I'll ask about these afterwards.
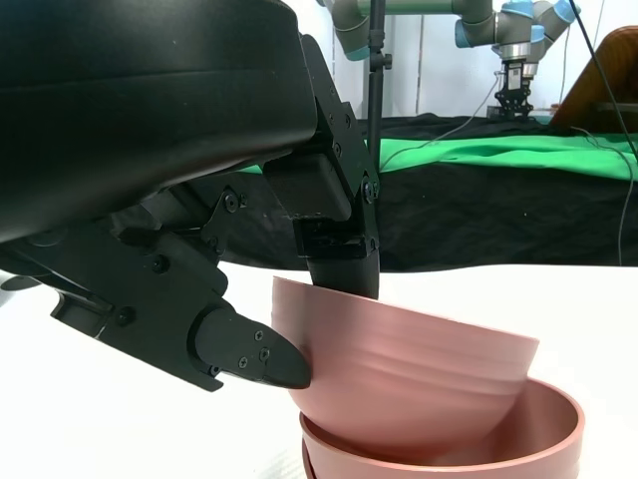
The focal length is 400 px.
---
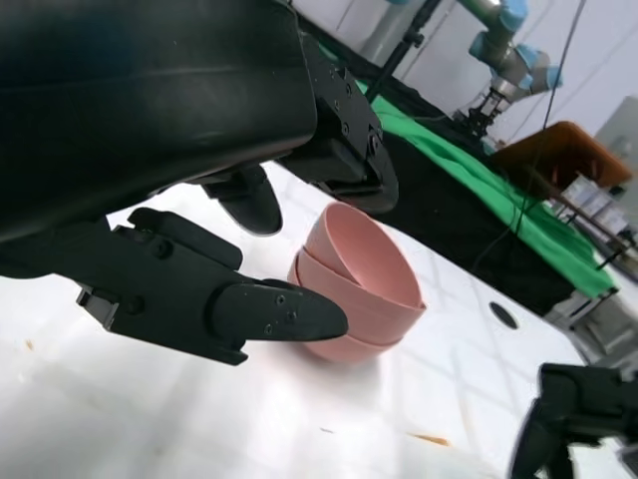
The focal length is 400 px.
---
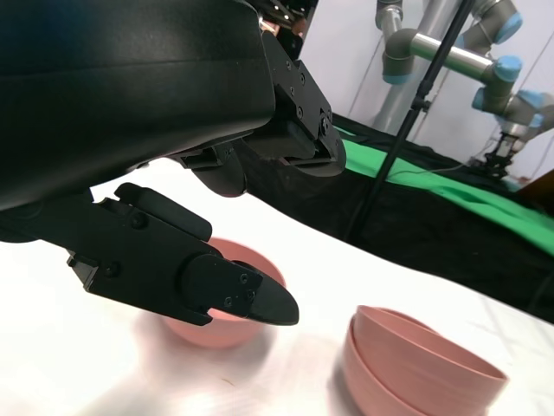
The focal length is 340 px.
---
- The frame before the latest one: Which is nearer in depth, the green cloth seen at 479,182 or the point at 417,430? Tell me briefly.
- The point at 417,430.
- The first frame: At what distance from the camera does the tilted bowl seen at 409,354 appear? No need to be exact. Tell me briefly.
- Estimated at 13 centimeters.
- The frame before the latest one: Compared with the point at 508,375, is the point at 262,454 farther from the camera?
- no
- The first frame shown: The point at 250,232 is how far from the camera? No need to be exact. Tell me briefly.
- Depth: 79 centimeters.
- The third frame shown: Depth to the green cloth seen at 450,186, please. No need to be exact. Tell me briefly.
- Roughly 83 centimeters from the viewpoint.
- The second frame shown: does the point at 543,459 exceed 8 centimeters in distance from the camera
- yes
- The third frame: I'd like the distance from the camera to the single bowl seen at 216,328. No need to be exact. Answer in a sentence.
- It's 25 centimeters away.
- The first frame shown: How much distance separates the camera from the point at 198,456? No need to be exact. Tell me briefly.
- Approximately 24 centimeters.
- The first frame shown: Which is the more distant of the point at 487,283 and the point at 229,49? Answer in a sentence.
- The more distant is the point at 487,283.
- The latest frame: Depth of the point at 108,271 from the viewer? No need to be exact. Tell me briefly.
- About 8 centimeters from the camera.
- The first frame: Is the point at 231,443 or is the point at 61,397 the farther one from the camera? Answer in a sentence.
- The point at 61,397, it's more distant.
